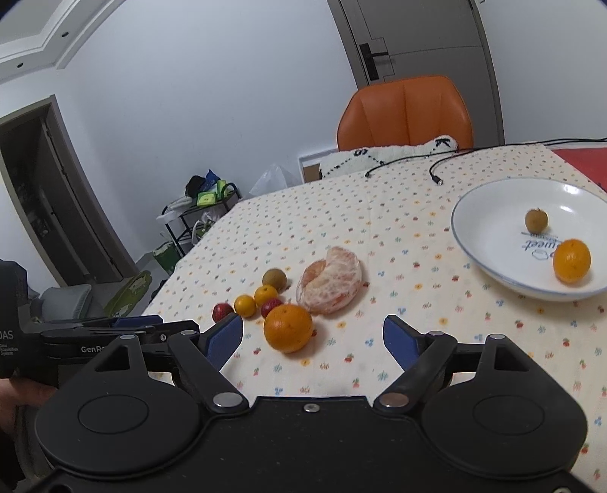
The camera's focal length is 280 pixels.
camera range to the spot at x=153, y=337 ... 18.9 centimeters
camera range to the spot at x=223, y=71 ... 152.8 centimeters
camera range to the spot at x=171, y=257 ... 207.6 centimeters
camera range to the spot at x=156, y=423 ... 4.3 centimeters
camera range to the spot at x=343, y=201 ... 46.5 centimeters
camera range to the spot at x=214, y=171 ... 195.2 centimeters
